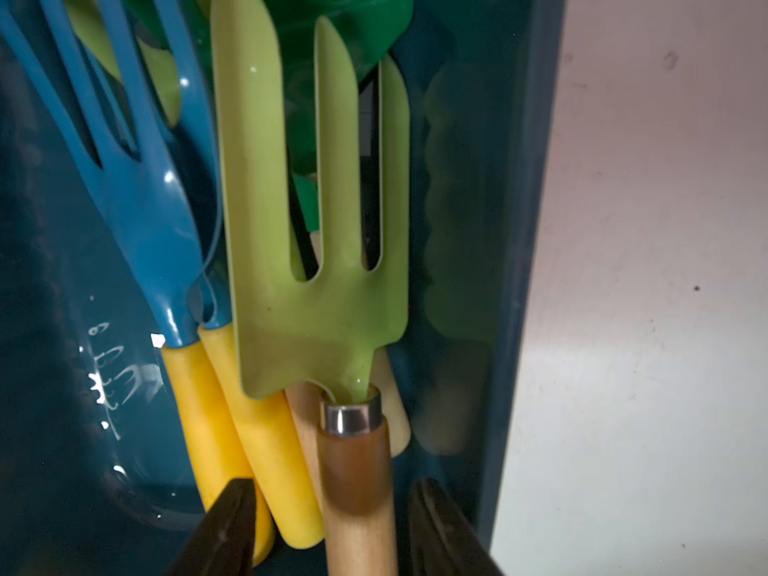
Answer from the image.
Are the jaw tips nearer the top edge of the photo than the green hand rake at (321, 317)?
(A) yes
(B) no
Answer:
B
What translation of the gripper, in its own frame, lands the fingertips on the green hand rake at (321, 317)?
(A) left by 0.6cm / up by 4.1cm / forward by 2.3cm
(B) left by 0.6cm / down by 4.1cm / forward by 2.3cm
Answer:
A
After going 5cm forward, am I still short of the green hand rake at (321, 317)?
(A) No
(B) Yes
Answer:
A
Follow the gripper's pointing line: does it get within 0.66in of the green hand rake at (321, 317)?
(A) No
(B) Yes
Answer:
A
